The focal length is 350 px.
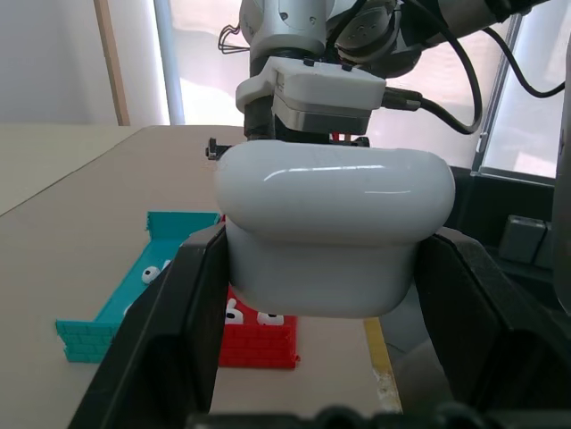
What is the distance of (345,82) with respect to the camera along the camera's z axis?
6.24 inches

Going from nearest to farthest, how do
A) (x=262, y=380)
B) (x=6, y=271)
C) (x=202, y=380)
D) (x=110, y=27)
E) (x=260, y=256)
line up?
(x=202, y=380) → (x=260, y=256) → (x=262, y=380) → (x=6, y=271) → (x=110, y=27)

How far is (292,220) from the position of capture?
76mm

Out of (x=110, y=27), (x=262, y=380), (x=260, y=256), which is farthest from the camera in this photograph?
(x=110, y=27)

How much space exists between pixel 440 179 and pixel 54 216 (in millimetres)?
451

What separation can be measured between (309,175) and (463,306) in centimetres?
4.1

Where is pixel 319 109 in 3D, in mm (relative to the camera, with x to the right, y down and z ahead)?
(16, -50, 164)

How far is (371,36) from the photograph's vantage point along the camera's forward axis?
0.293 m

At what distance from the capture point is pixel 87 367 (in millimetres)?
216

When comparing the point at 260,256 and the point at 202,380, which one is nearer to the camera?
the point at 202,380

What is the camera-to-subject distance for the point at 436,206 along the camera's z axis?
75 millimetres

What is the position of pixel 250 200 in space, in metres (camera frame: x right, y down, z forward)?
(-0.008, -0.003, 0.075)

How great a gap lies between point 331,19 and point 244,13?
65 millimetres

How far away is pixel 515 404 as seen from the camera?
6.3cm

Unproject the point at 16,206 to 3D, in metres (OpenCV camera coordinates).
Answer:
(-0.343, -0.012, 0.438)

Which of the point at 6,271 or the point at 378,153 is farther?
the point at 6,271

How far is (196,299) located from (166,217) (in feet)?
0.864

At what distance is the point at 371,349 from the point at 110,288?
21.3 cm

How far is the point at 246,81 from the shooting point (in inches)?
9.17

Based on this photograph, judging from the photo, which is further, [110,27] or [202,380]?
[110,27]

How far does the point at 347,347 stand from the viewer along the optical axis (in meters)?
0.229

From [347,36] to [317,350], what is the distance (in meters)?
0.249

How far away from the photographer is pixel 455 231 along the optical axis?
0.086 metres
